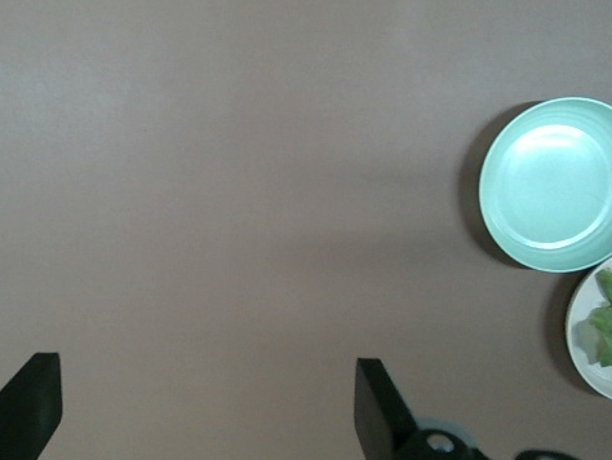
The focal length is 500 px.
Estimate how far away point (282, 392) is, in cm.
60.5
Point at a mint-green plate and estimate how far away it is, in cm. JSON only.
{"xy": [564, 175], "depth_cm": 57.6}
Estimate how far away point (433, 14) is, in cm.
55.7
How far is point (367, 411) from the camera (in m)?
0.14
